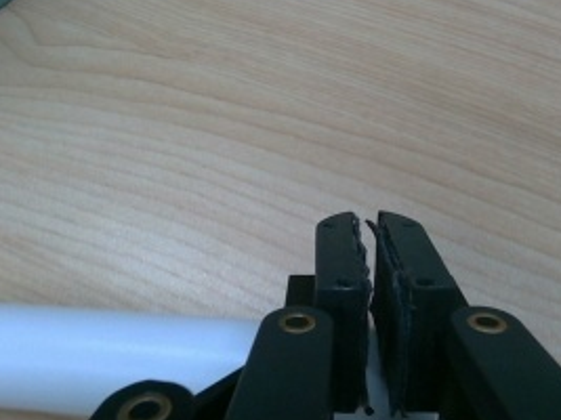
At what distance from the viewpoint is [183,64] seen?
0.183 meters

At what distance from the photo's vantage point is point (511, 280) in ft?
0.401

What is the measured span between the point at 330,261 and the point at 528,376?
38 mm

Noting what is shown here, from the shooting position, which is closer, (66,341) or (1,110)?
(66,341)

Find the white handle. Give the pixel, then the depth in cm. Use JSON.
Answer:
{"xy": [61, 353], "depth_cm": 11.4}

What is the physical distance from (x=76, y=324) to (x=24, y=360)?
0.53 inches

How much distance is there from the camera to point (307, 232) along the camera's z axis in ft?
0.456

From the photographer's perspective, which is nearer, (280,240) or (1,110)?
(280,240)

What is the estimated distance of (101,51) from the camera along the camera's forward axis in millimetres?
193

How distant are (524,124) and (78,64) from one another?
170mm

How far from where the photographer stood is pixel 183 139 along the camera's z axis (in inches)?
6.45

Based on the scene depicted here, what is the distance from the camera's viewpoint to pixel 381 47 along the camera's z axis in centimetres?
17.4

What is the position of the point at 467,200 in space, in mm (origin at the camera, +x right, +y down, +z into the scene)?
(58, -3, 136)

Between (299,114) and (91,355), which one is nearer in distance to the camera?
(91,355)

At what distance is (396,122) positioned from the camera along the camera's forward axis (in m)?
0.155

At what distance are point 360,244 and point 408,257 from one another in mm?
12

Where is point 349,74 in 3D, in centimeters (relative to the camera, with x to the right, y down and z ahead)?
(2.6, -5.0, 16.9)

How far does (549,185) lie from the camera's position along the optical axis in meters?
0.135
